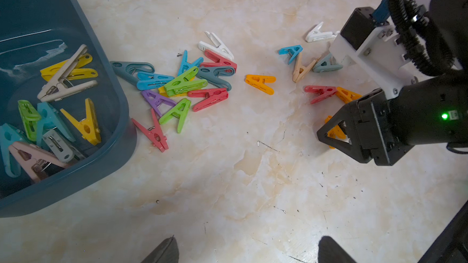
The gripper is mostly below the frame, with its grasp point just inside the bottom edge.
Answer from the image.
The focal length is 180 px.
In the eye-in-hand camera, the up/down gap between the gripper's aim and the dark teal storage box at 38,26 is 12 centimeters up.
The distance between the lens and the dark teal storage box at 38,26 is 24 centimeters.
The photo places the green clothespin at 180,109 at a depth of 25 centimeters.
From the hand's current position, the green clothespin at 180,109 is to the left.
